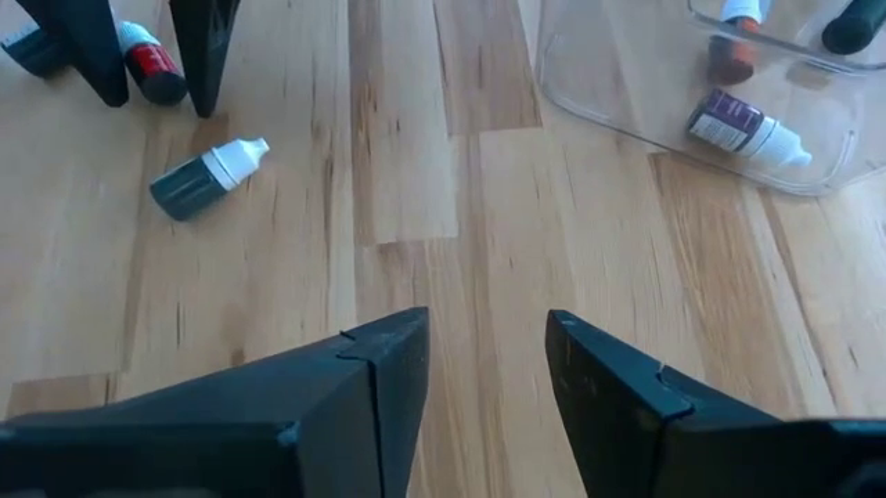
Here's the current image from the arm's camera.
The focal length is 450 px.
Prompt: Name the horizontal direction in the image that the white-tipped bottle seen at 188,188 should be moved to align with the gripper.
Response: right

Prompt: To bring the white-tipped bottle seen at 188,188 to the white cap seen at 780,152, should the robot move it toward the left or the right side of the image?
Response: right

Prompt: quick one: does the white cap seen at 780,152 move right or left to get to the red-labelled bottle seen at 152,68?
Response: left

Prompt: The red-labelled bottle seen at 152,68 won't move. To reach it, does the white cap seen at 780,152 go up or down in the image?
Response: up

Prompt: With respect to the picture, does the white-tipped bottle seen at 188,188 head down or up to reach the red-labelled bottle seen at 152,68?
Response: up

